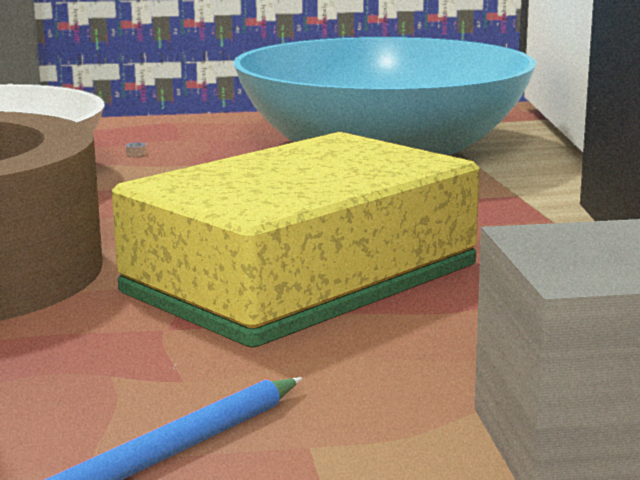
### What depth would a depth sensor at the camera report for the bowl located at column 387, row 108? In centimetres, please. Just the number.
51.2

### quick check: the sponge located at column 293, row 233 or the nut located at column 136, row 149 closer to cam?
sponge

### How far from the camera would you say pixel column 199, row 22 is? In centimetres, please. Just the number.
343.6

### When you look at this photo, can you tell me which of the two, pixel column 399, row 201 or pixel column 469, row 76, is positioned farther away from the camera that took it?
pixel column 469, row 76

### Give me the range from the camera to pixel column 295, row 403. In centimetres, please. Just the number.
32.1

